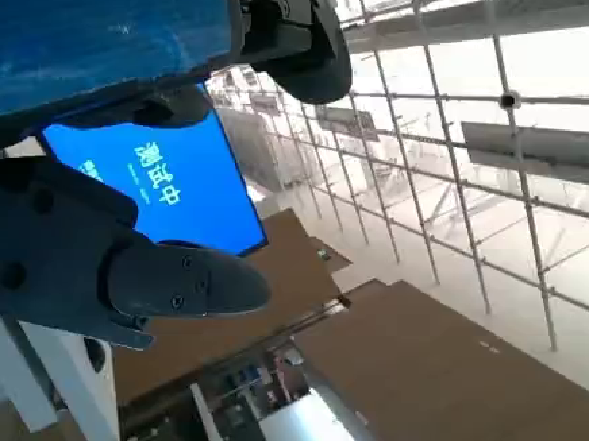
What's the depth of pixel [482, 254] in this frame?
365.7 cm
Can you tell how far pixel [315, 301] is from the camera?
338.8 cm
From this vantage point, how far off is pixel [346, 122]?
460.3 cm
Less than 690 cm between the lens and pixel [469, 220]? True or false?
True
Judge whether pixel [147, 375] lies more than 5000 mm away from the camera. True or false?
False
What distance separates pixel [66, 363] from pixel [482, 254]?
317.9 cm
